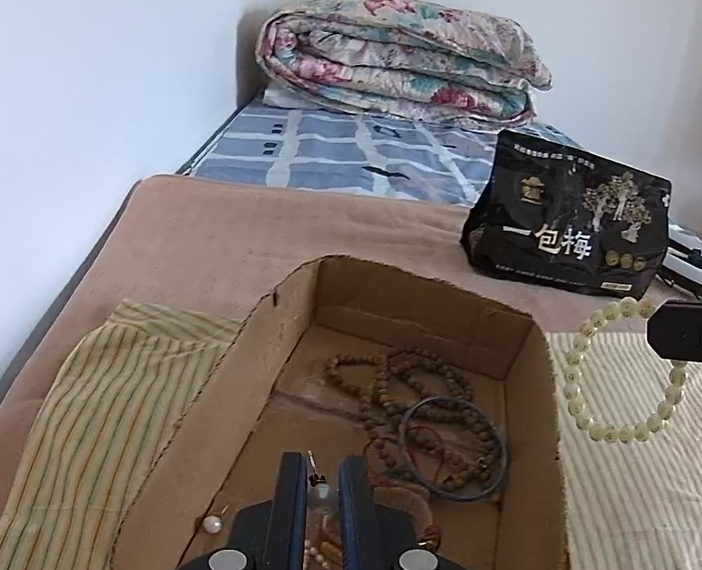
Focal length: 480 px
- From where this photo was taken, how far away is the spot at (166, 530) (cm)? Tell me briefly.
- From where the picture was taken, the spot at (166, 530) is about 17.6 centimeters away.
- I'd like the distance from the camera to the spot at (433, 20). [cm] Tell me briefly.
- The range from the camera to the spot at (433, 20) is 101.6 centimeters.
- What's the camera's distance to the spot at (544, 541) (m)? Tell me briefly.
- The range from the camera to the spot at (544, 541) is 0.182 meters.
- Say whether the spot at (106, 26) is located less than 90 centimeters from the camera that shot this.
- yes
